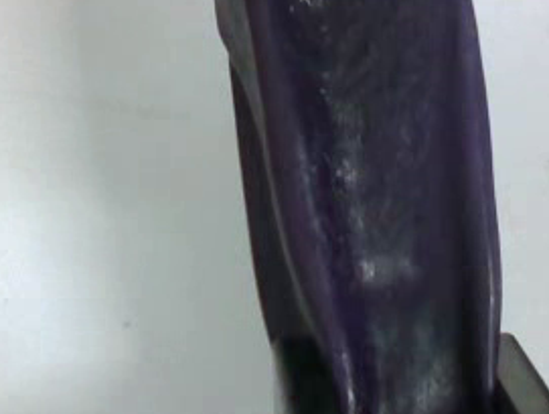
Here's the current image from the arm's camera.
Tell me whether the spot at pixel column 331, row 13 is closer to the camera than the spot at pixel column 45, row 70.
Yes

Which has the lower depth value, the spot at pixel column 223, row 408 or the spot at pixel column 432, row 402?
spot at pixel column 432, row 402

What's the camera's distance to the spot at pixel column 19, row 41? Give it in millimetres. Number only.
248

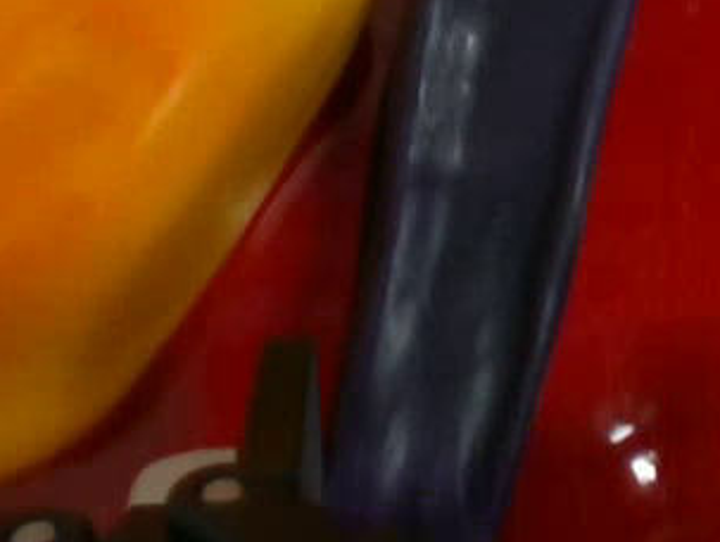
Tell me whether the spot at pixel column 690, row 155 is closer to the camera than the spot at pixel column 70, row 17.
No

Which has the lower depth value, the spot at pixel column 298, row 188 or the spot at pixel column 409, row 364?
spot at pixel column 409, row 364

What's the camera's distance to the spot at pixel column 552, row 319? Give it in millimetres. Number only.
201

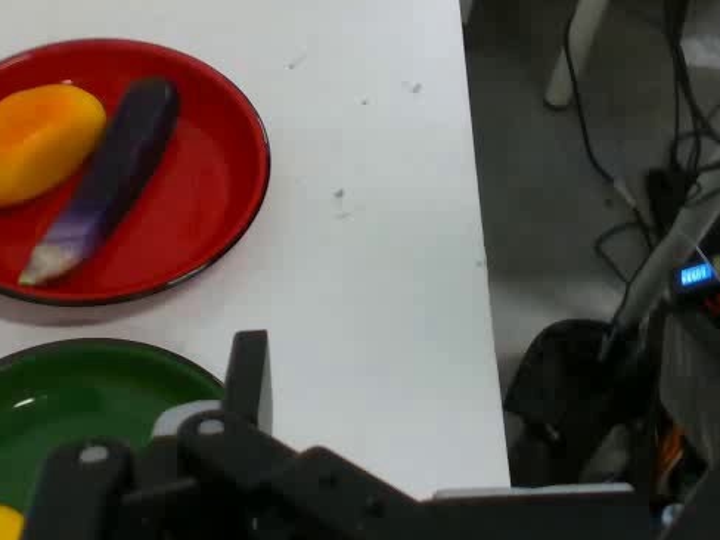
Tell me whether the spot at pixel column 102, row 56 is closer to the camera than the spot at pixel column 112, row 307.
No

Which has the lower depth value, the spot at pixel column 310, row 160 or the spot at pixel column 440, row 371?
spot at pixel column 440, row 371

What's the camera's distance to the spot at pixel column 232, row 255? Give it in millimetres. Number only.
613

